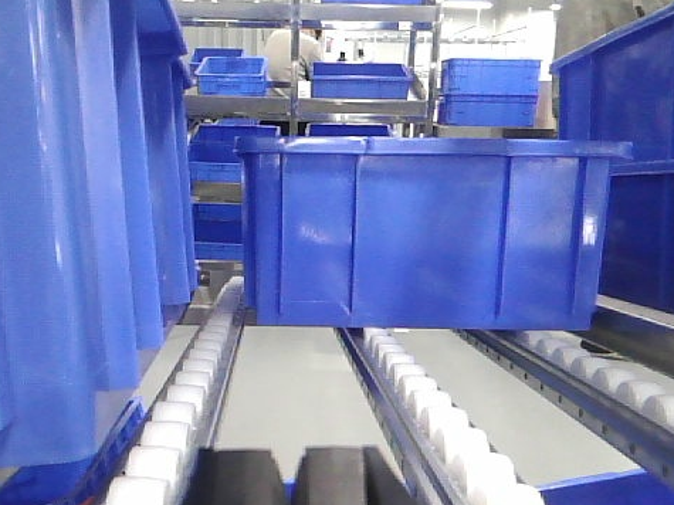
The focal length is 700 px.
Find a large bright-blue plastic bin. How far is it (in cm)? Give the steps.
Location: (372, 231)
Endpoints: (244, 229), (602, 235)
Size in the image = √((602 - 244)² + (235 - 229)²) = 358 px
Actual size ≈ 31.9 cm
Depth = focal length · actual size / size in the image = 700 · 31.9 / 358 = 62.4 cm
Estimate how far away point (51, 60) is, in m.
0.23
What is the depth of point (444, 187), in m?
0.62
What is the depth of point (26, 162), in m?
0.23
